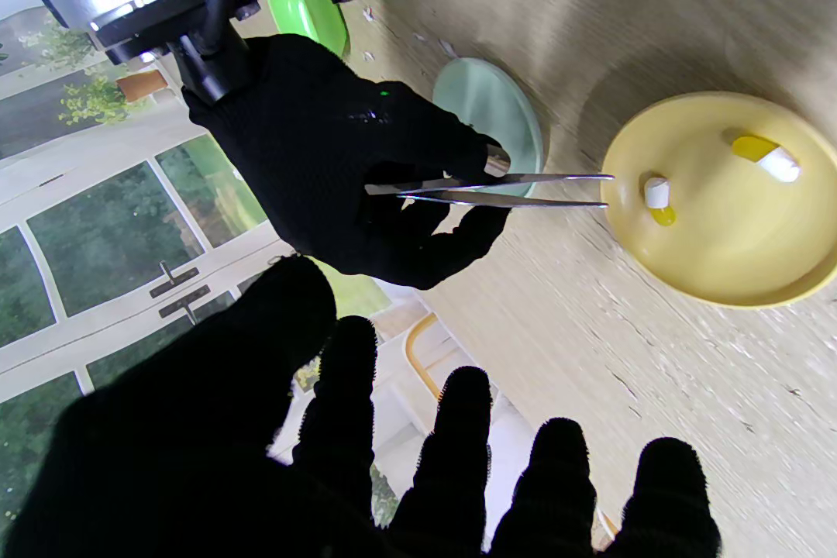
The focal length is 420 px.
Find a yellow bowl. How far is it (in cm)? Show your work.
Pixel: (730, 197)
Endpoints: (729, 92), (729, 307)
Size in the image = 307 - 92 = 215 px
True size ≈ 9.0 cm
Depth = focal length × true size / size in the image = 420 × 9.0 / 215 = 17.6 cm
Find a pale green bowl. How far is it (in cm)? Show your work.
Pixel: (494, 108)
Endpoints: (445, 66), (545, 156)
Size in the image = √((545 - 445)² + (156 - 66)²) = 135 px
True size ≈ 8.2 cm
Depth = focal length × true size / size in the image = 420 × 8.2 / 135 = 25.5 cm
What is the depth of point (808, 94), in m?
0.137
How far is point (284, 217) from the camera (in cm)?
18.3
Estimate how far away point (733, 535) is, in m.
0.273
